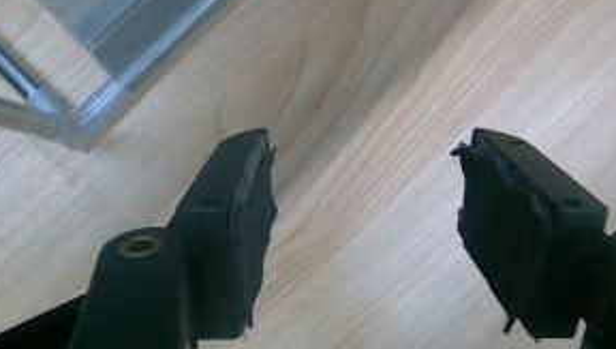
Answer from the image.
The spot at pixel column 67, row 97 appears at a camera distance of 0.21 metres.
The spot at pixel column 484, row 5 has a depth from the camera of 0.22 metres.
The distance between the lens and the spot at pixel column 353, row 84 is 0.21 metres.
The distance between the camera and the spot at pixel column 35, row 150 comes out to 0.21 metres.
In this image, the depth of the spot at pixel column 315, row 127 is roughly 0.21 metres.
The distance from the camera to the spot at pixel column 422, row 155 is 0.21 metres.
